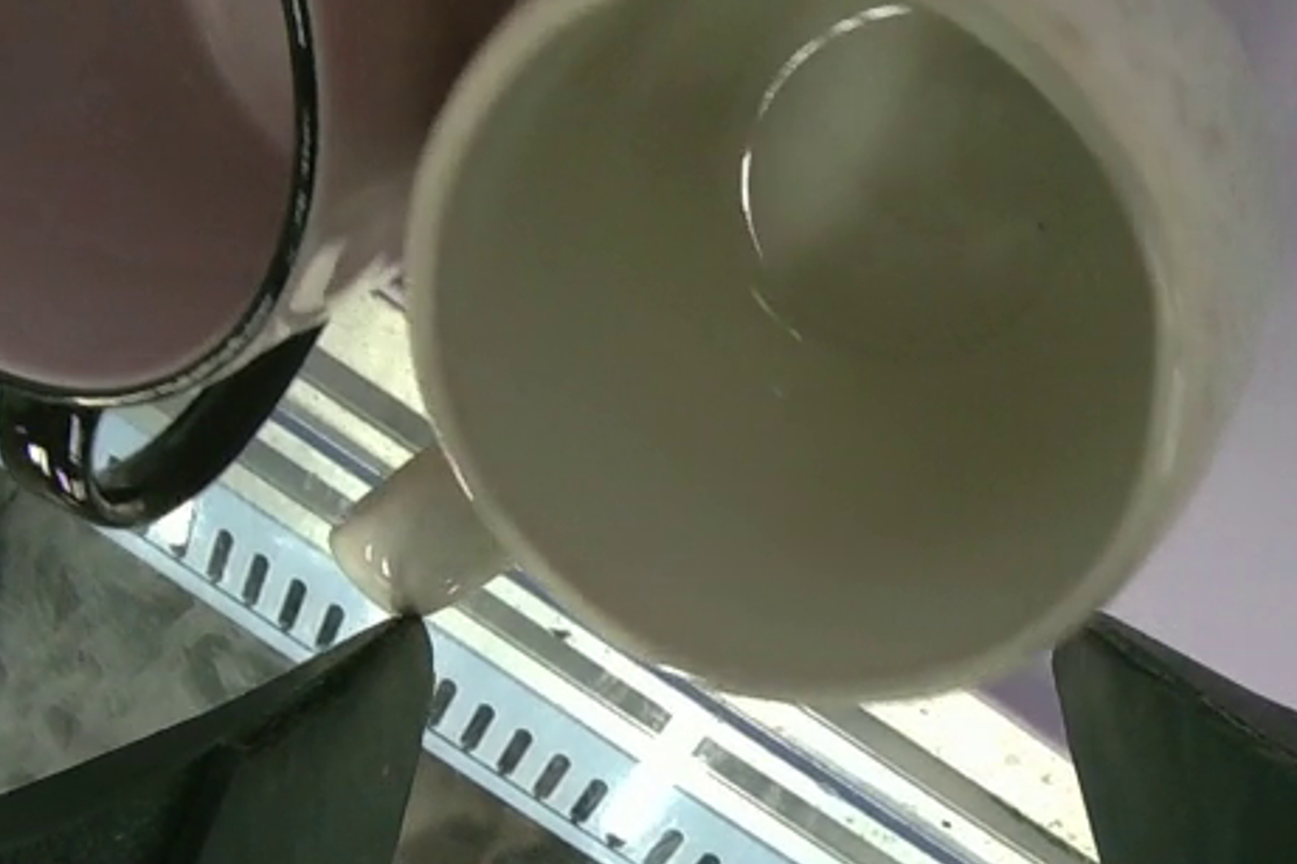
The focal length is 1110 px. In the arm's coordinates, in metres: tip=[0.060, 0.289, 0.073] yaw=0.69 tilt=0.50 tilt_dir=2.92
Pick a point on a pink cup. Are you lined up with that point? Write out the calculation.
Pink cup: at (156, 54)
Where the gripper would land: (858, 450)
Offset right in the image ≈ -0.107 m
Offset up in the image ≈ 0.070 m
Image right, in the arm's axes = (cos(yaw), sin(yaw)) = (cos(0.69), sin(0.69)) = (0.771, 0.637)
Image up, in the arm's axes = (-sin(yaw), cos(yaw)) = (-0.637, 0.771)
Move = offset right × image right + offset up × image up = -0.107 × (0.771, 0.637) + 0.070 × (-0.637, 0.771) = (-0.127, -0.014) m
Target = tip + move = (0.060, 0.289) + (-0.127, -0.014) = (-0.067, 0.275) m
Length of the move = √((-0.127)² + (-0.014)²) = 0.128 m
Lined up (within 0.02 m)? 0.128 ≥ 0.02, so no
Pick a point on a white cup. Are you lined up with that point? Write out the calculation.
White cup: at (842, 240)
Where the gripper would land: (858, 450)
Offset right in the image ≈ -0.001 m
Offset up in the image ≈ 0.043 m
Image right, in the arm's axes = (cos(yaw), sin(yaw)) = (cos(0.69), sin(0.69)) = (0.771, 0.637)
Image up, in the arm's axes = (-sin(yaw), cos(yaw)) = (-0.637, 0.771)
Move = offset right × image right + offset up × image up = -0.001 × (0.771, 0.637) + 0.043 × (-0.637, 0.771) = (-0.028, 0.033) m
Target = tip + move = (0.060, 0.289) + (-0.028, 0.033) = (0.032, 0.322) m
Length of the move = √((-0.028)² + 0.033²) = 0.043 m
Lined up (within 0.02 m)? 0.043 ≥ 0.02, so no
